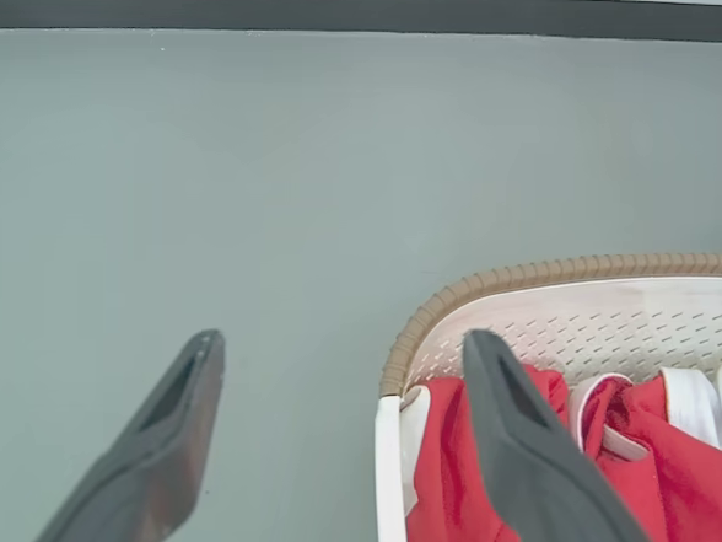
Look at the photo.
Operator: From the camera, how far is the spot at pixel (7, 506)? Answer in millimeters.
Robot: 328 mm
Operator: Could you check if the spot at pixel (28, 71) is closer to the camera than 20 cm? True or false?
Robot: False
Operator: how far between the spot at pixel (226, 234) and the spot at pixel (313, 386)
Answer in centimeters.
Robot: 12.7 cm
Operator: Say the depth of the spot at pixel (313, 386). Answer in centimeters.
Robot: 38.6 cm
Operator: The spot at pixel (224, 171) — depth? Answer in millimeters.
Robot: 448 mm
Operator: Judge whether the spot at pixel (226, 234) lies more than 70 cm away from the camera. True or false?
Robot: False
